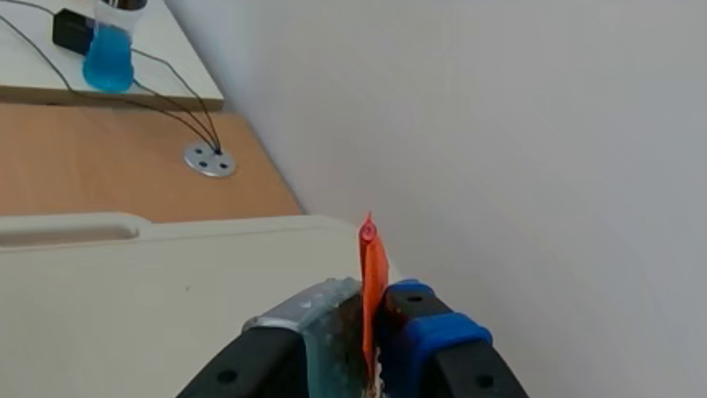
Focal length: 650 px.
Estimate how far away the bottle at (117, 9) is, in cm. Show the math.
True size ≈ 6.3 cm
Opposite edges: (95, 7), (141, 12)
Size in the image = √((141 − 95)² + (12 − 7)²) = 46 px
Distance from the camera = focal length × true size ÷ size in the image = 650 × 6.3 ÷ 46 = 89.0 cm
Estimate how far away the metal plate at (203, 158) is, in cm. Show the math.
True size ≈ 7.5 cm
Opposite edges: (184, 150), (233, 170)
Size in the image = √((233 − 184)² + (170 − 150)²) = 53 px
Distance from the camera = focal length × true size ÷ size in the image = 650 × 7.5 ÷ 53 = 92.0 cm
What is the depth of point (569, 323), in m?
0.646
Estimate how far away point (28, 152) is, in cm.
81.0
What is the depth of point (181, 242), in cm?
52.6
